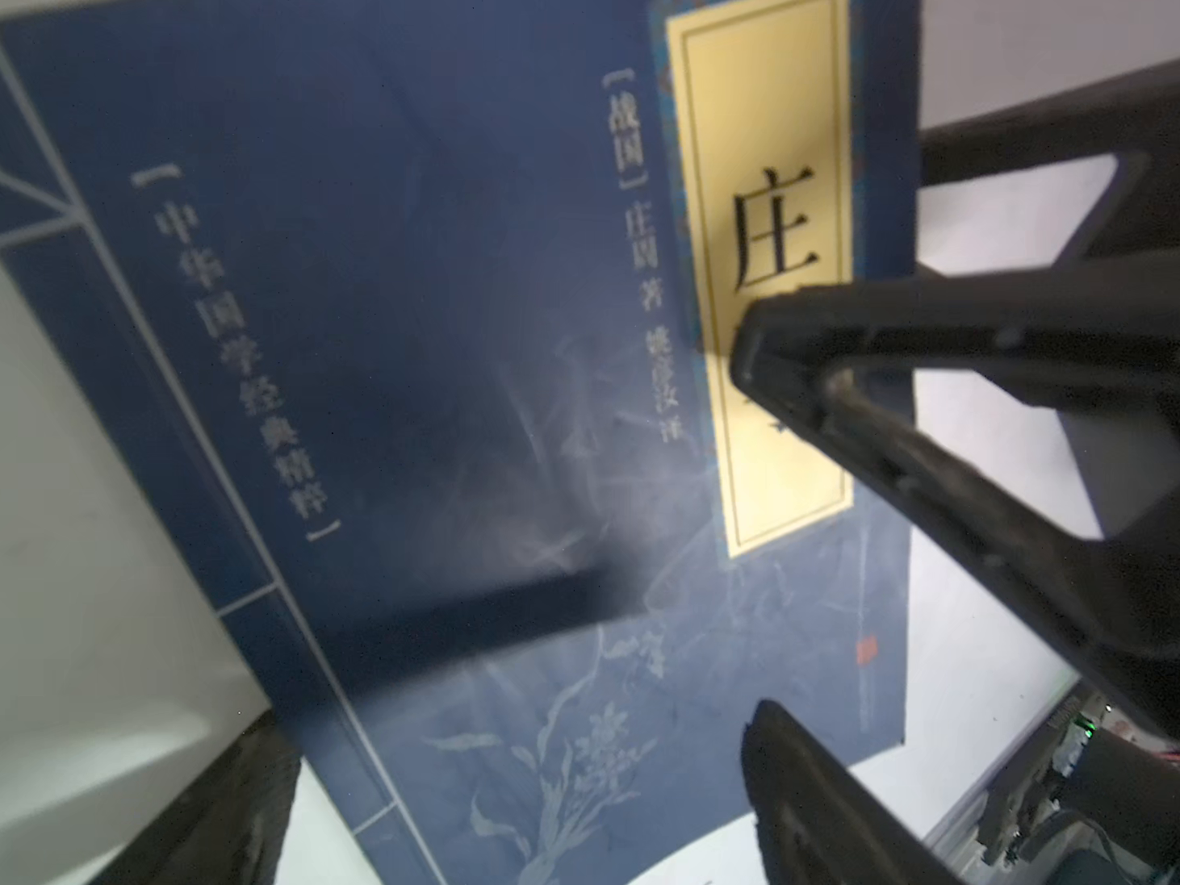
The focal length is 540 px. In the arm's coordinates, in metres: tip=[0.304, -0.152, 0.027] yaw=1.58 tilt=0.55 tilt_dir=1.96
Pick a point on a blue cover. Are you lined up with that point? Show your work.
Blue cover: at (284, 177)
Where the gripper would land: (487, 674)
Offset right in the picture ≈ -0.029 m
Offset up in the picture ≈ 0.083 m
Picture right, in the arm's axes = (cos(yaw), sin(yaw)) = (cos(1.58), sin(1.58)) = (-0.009, 1.000)
Picture up, in the arm's axes = (-sin(yaw), cos(yaw)) = (-1.000, -0.009)
Move = offset right * picture right + offset up * picture up = -0.029 * (-0.009, 1.000) + 0.083 * (-1.000, -0.009) = (-0.083, -0.030) m
New position = tip + move = (0.304, -0.152) + (-0.083, -0.030) = (0.221, -0.182) m
Length of the move = sqrt((-0.083)^2 + (-0.030)^2) = 0.088 m
Lined up (within 0.02 m)? 0.088 >= 0.02, so no
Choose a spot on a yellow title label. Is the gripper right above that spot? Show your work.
Yellow title label: at (757, 52)
Where the gripper would land: (487, 674)
Offset right in the picture ≈ 0.036 m
Offset up in the picture ≈ 0.102 m
Picture right, in the arm's axes = (cos(yaw), sin(yaw)) = (cos(1.58), sin(1.58)) = (-0.009, 1.000)
Picture up, in the arm's axes = (-sin(yaw), cos(yaw)) = (-1.000, -0.009)
Move = offset right * picture right + offset up * picture up = 0.036 * (-0.009, 1.000) + 0.102 * (-1.000, -0.009) = (-0.102, 0.035) m
New position = tip + move = (0.304, -0.152) + (-0.102, 0.035) = (0.202, -0.117) m
Length of the move = sqrt((-0.102)^2 + 0.035^2) = 0.108 m
Lined up (within 0.02 m)? 0.108 >= 0.02, so no
